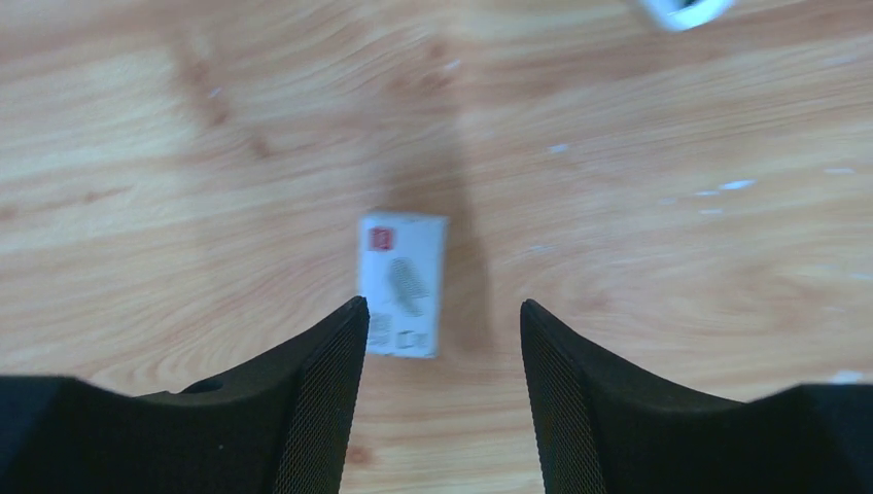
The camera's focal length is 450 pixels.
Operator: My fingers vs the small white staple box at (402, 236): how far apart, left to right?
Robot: Roughly 0.015 meters left.
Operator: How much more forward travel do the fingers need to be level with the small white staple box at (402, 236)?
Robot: Still 0.028 meters.
